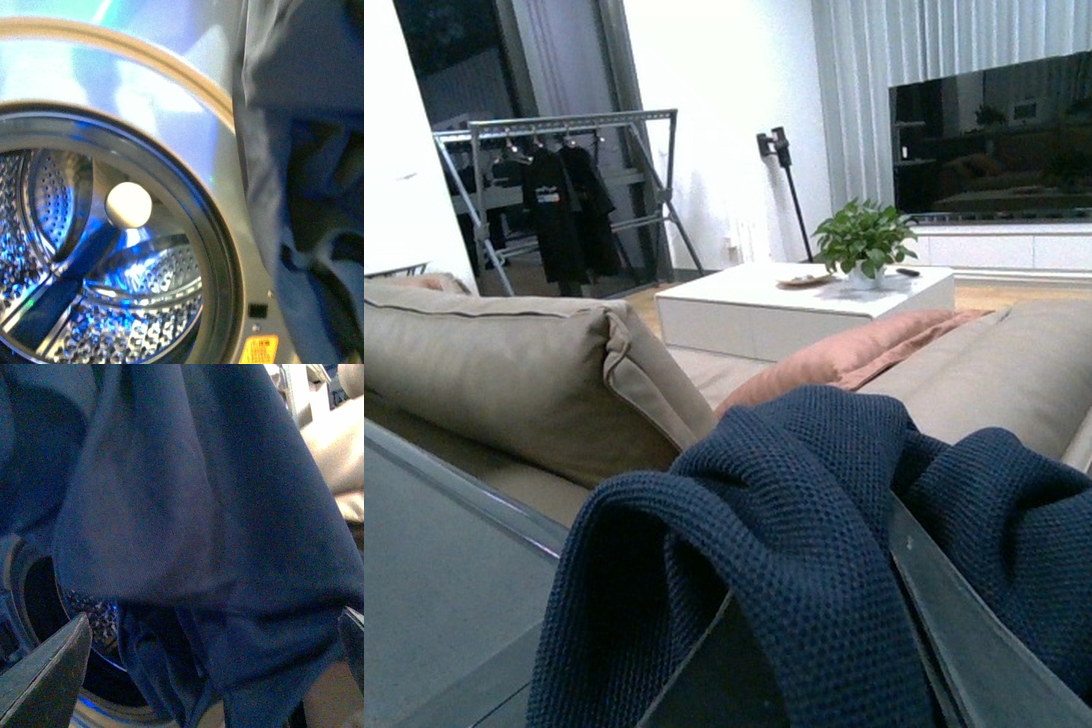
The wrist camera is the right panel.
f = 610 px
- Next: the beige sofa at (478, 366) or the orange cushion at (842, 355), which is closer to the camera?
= beige sofa
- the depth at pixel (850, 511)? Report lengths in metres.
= 0.069
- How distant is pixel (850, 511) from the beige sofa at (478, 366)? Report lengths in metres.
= 0.667
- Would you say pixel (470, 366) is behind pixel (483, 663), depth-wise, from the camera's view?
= yep
